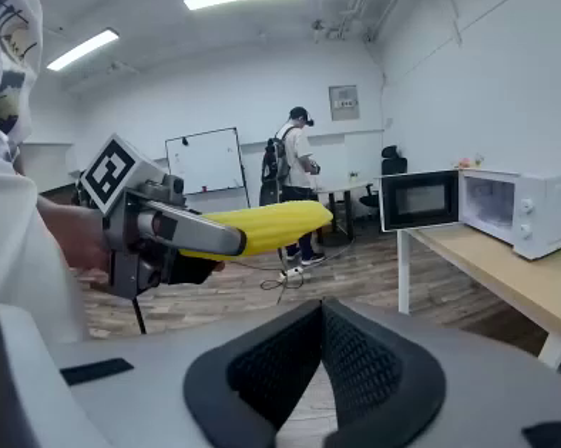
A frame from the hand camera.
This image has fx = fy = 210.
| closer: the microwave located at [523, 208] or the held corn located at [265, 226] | the held corn |
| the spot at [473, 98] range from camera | 113.7 cm |
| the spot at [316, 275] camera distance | 208.2 cm |
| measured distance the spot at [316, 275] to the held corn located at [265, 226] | 197.4 cm |
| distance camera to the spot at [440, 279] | 150.7 cm |
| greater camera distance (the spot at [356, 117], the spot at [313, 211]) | the spot at [356, 117] |
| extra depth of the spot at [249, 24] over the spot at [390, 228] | 150.6 cm |
